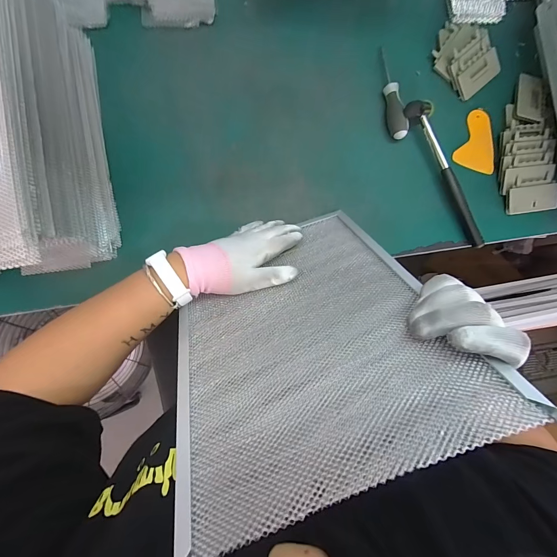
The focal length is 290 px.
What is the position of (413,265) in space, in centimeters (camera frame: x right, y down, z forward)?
(54.4, -5.3, 117.5)

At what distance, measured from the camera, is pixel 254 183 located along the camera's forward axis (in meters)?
0.464

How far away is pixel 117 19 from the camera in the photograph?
0.444m

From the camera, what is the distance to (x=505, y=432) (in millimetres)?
181

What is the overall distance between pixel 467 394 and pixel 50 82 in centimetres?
53.1

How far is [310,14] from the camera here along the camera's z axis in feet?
1.551

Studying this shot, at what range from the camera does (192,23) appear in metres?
0.451

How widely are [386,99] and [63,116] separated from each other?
1.501ft

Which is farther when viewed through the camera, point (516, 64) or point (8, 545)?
point (516, 64)

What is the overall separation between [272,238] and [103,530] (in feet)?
1.112

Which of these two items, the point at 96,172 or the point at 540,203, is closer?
the point at 96,172

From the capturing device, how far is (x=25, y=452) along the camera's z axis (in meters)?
0.226

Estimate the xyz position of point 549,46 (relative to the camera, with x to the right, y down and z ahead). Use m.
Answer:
(0.414, -0.355, 0.448)

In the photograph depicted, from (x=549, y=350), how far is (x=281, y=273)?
1.080 meters

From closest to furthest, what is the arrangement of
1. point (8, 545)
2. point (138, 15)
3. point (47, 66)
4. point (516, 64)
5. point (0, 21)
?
point (8, 545) → point (0, 21) → point (47, 66) → point (138, 15) → point (516, 64)

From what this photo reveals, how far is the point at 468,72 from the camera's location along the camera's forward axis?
0.469 metres

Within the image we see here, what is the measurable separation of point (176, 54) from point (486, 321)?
539mm

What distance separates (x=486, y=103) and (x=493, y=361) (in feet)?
1.564

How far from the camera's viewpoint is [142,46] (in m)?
0.442

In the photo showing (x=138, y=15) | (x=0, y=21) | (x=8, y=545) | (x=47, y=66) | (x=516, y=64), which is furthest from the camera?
(x=516, y=64)

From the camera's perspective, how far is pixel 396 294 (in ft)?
0.974

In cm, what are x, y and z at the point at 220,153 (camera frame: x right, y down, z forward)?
(-9.1, -19.4, 45.5)

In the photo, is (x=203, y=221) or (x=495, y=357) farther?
(x=203, y=221)
